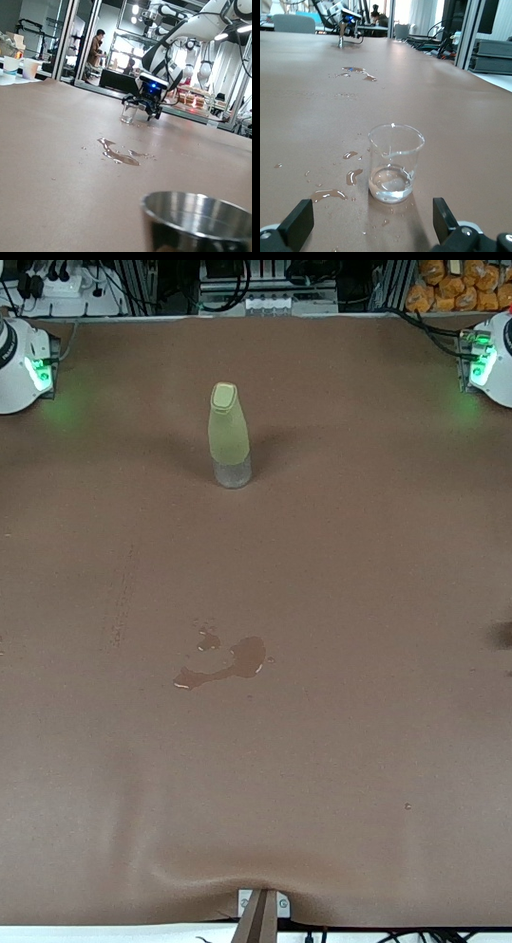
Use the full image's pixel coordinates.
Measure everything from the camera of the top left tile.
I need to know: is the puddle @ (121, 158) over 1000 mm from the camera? No.
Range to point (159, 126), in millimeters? 1241 mm.
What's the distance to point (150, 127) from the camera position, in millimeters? 1137 mm.
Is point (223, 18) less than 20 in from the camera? No.
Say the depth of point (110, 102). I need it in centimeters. 156.2 cm.
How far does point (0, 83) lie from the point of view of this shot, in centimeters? 121.4 cm.
